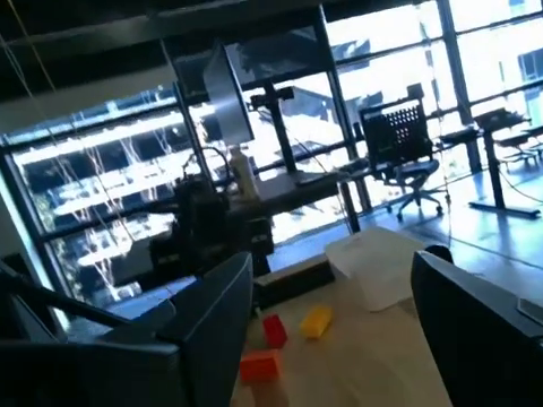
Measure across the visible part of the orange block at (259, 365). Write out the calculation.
Real size ≈ 4.4 cm
Edge pixels: (259, 350), (261, 381)
Apparent size = √((261 − 259)² + (381 − 350)²) = 31 px
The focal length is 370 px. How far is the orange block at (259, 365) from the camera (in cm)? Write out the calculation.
Distance from the camera = focal length × real size ÷ apparent size = 370 × 4.4 ÷ 31 = 52.5 cm
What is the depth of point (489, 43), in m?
4.083
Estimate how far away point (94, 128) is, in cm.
331.8
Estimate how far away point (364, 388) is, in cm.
46.2
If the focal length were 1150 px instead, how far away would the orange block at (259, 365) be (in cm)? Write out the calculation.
Distance from the camera = focal length × real size ÷ apparent size = 1150 × 4.4 ÷ 31 = 163.2 cm
